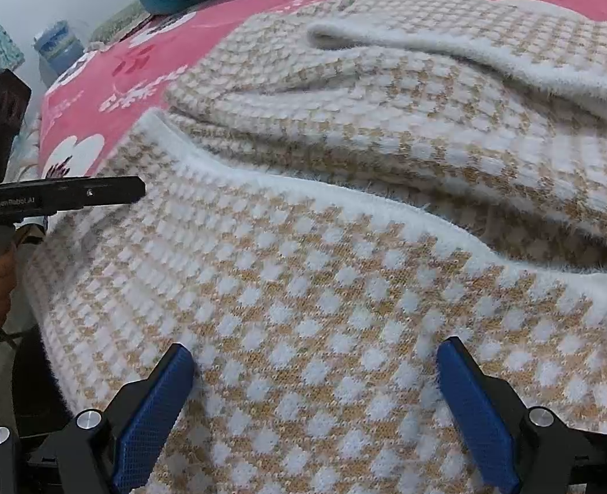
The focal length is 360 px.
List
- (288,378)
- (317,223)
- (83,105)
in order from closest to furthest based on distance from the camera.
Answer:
(288,378) < (317,223) < (83,105)

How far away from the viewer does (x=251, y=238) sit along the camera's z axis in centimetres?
15.0

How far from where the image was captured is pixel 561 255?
10.9cm

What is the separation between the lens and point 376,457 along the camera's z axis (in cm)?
9.1

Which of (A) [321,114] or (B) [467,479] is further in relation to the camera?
(A) [321,114]

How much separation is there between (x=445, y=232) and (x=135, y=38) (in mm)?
969

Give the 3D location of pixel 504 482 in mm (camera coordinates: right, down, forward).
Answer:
(43, 50, 55)

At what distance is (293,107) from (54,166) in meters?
0.404

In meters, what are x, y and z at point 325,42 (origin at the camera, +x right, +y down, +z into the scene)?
(0.014, -0.139, 0.213)

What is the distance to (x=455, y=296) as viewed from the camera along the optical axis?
10.9 centimetres

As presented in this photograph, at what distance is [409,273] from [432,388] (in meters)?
0.039

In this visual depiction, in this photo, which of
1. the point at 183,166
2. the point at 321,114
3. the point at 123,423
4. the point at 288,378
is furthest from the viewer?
the point at 183,166

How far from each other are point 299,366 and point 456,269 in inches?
2.41

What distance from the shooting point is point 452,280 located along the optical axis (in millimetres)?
110

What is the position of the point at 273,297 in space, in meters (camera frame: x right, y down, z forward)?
(-0.011, 0.018, 0.129)

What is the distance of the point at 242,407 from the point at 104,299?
0.112 meters

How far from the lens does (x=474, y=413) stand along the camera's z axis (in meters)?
0.077

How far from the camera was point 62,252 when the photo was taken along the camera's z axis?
0.216m

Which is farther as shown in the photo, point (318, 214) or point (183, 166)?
point (183, 166)

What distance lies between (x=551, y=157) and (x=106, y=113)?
507 mm

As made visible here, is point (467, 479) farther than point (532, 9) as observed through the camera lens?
No

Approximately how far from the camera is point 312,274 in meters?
0.128

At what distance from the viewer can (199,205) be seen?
184 millimetres
